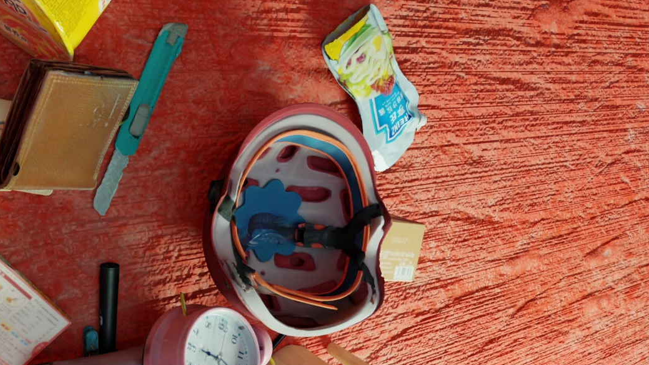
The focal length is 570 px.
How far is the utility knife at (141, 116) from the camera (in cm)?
58.8
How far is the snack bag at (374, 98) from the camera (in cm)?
72.7
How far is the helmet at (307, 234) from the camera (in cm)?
63.7
